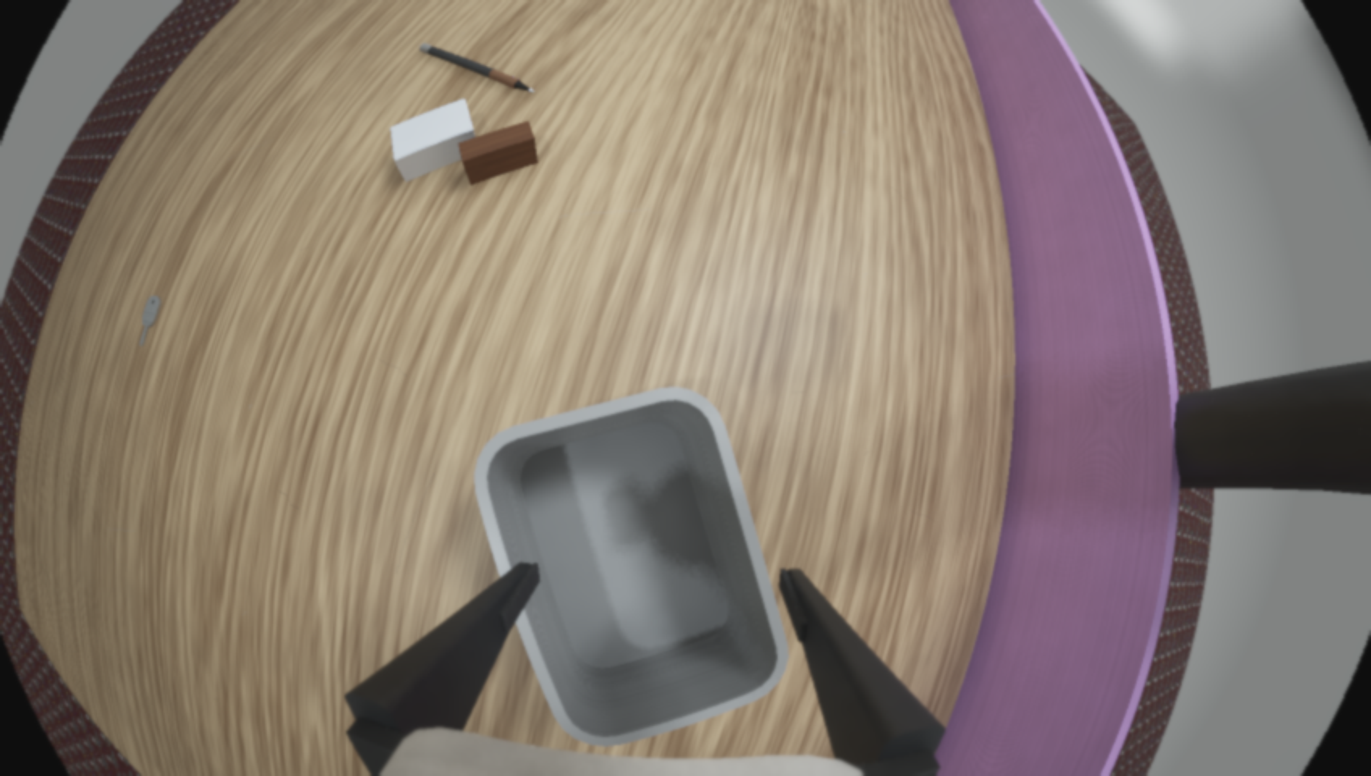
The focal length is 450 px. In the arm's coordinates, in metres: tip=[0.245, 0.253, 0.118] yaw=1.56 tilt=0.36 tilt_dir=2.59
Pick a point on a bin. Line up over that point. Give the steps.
Bin: at (634, 565)
Going straight down, the gripper lands at: (634, 539)
Gap right in the picture ~ 0.000 m
Gap up in the picture ~ -0.014 m
Picture right, in the arm's axes = (cos(yaw), sin(yaw)) = (cos(1.56), sin(1.56)) = (0.011, 1.000)
Picture up, in the arm's axes = (-sin(yaw), cos(yaw)) = (-1.000, 0.011)
Move = gap right * picture right + gap up * picture up = 0.000 * (0.011, 1.000) + (-0.014) * (-1.000, 0.011) = (0.014, 0.000) m
New position = tip + move = (0.245, 0.253) + (0.014, 0.000) = (0.259, 0.253) m
Distance to move = sqrt(0.014**2 + 0.000**2) = 0.014 m
Lined up already (within 0.02 m)? 0.014 < 0.02, so yes
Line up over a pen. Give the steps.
Pen: at (474, 67)
Going straight down, the gripper lands at: (634, 539)
Gap right in the picture ~ -0.152 m
Gap up in the picture ~ 0.347 m
Picture right, in the arm's axes = (cos(yaw), sin(yaw)) = (cos(1.56), sin(1.56)) = (0.011, 1.000)
Picture up, in the arm's axes = (-sin(yaw), cos(yaw)) = (-1.000, 0.011)
Move = gap right * picture right + gap up * picture up = -0.152 * (0.011, 1.000) + 0.347 * (-1.000, 0.011) = (-0.349, -0.148) m
New position = tip + move = (0.245, 0.253) + (-0.349, -0.148) = (-0.104, 0.105) m
Distance to move = sqrt((-0.349)**2 + (-0.148)**2) = 0.379 m
Lined up already (within 0.02 m)? 0.379 >= 0.02, so no
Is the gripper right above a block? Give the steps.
Block: at (498, 152)
Going straight down, the gripper lands at: (634, 539)
Gap right in the picture ~ -0.101 m
Gap up in the picture ~ 0.233 m
Picture right, in the arm's axes = (cos(yaw), sin(yaw)) = (cos(1.56), sin(1.56)) = (0.011, 1.000)
Picture up, in the arm's axes = (-sin(yaw), cos(yaw)) = (-1.000, 0.011)
Move = gap right * picture right + gap up * picture up = -0.101 * (0.011, 1.000) + 0.233 * (-1.000, 0.011) = (-0.234, -0.098) m
New position = tip + move = (0.245, 0.253) + (-0.234, -0.098) = (0.011, 0.155) m
Distance to move = sqrt((-0.234)**2 + (-0.098)**2) = 0.254 m
Lined up (within 0.02 m)? 0.254 >= 0.02, so no
